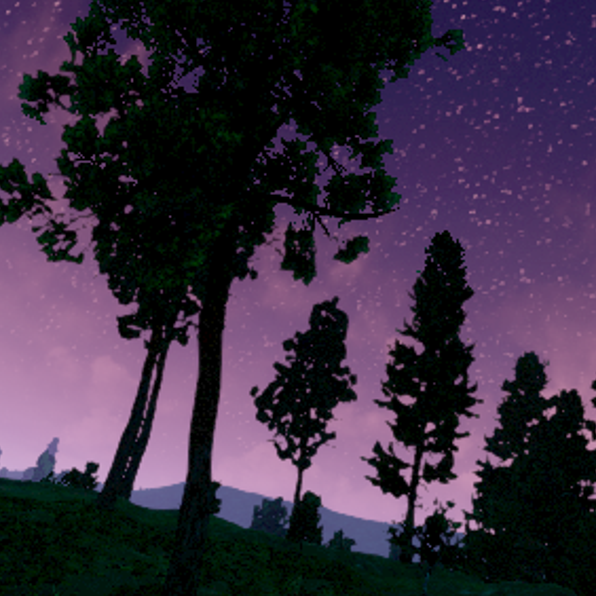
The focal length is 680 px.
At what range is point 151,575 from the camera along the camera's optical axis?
25.0 m

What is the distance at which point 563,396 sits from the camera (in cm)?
6298

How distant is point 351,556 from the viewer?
41262mm

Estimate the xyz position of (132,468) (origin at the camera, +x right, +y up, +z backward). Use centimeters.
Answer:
(-1174, -1224, -4768)

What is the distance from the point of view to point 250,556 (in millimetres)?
34348

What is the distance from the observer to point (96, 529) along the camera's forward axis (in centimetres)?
3084

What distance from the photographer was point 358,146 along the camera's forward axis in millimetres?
16666

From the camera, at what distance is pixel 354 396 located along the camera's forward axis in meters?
60.2

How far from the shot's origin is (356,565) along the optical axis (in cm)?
4027

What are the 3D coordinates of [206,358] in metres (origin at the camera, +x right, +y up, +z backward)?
(-1.72, -1.18, -12.82)

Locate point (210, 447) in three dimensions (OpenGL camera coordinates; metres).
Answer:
(-1.60, -2.78, -12.35)

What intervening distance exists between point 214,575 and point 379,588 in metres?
11.7

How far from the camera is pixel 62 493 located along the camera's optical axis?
132 feet
